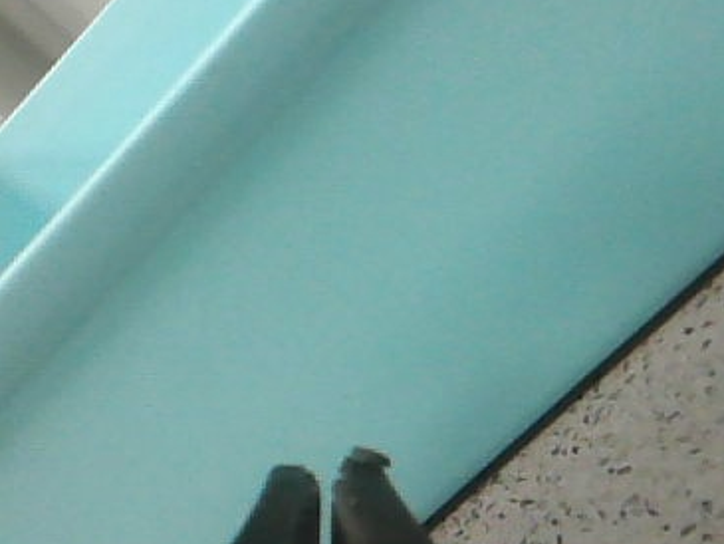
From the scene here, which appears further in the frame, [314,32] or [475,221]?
[475,221]

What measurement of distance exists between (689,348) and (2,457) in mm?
132

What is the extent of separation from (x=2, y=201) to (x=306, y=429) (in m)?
0.282

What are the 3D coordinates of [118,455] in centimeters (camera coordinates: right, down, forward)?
(-4.5, 3.4, 17.8)

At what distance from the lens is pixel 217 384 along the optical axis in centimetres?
17.7

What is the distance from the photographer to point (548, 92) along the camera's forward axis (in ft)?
0.555

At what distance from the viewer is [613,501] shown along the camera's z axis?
0.607ft

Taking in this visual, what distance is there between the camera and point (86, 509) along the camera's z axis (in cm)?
18.1

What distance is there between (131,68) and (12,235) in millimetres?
89

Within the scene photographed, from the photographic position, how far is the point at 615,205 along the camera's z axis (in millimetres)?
184

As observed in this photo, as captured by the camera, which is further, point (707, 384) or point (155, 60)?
point (155, 60)

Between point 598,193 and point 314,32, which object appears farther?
point 598,193

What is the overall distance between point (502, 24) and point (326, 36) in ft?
0.096

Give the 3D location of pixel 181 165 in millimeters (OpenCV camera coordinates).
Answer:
(-29, -17, 158)

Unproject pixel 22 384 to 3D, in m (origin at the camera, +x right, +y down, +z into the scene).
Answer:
(-0.059, 0.019, 0.167)

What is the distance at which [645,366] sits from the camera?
7.94 inches

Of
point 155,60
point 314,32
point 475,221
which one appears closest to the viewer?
point 314,32

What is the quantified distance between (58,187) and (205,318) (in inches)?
11.65

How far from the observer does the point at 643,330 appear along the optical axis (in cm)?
20.9

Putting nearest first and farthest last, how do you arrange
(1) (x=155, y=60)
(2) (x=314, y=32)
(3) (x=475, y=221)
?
(2) (x=314, y=32), (3) (x=475, y=221), (1) (x=155, y=60)

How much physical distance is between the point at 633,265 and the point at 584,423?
35 mm

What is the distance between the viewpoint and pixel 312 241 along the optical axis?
170mm

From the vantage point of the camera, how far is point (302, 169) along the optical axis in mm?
164
